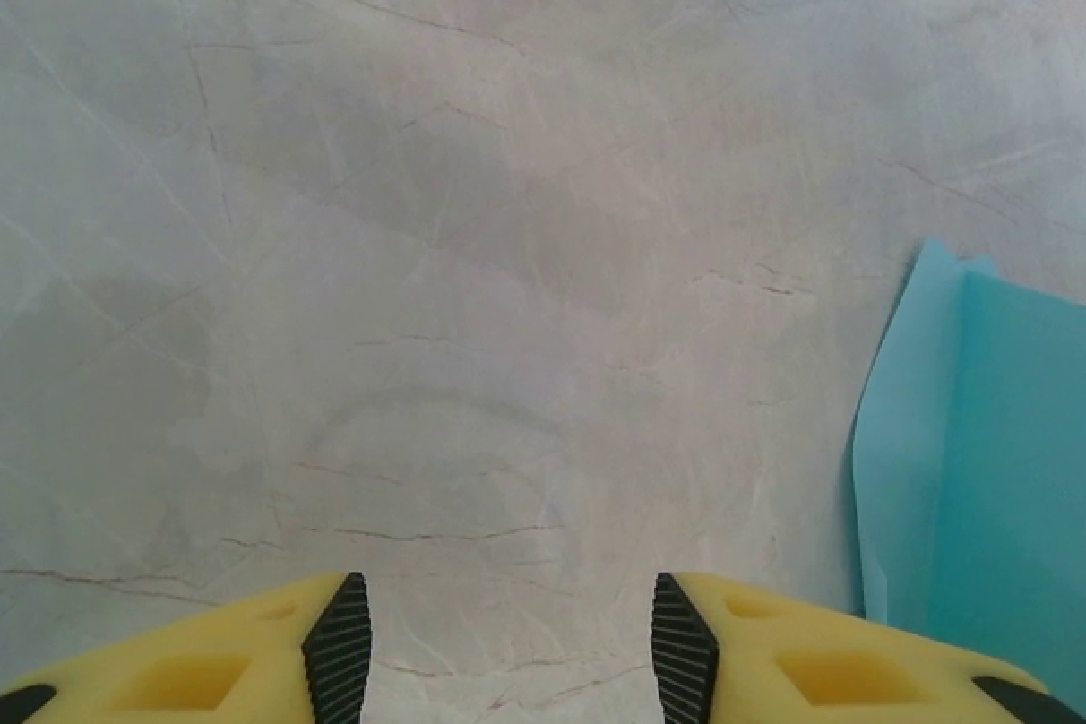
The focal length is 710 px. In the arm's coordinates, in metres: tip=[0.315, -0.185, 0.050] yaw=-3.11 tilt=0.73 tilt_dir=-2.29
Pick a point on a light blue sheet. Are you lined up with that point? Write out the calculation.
Light blue sheet: at (970, 439)
Spot straight below the gripper: (408, 556)
Error right in the image ≈ 0.166 m
Error up in the image ≈ 0.013 m
Image right, in the arm's axes = (cos(yaw), sin(yaw)) = (cos(-3.11), sin(-3.11)) = (-1.000, -0.032)
Image up, in the arm's axes = (-sin(yaw), cos(yaw)) = (0.032, -1.000)
Move = error right × image right + error up × image up = 0.166 × (-1.000, -0.032) + 0.013 × (0.032, -1.000) = (-0.166, -0.018) m
Goal = tip + move = (0.315, -0.185) + (-0.166, -0.018) = (0.149, -0.203) m
Length of the move = √((-0.166)² + (-0.018)²) = 0.167 m
Lined up (within 0.02 m)? 0.167 ≥ 0.02, so no
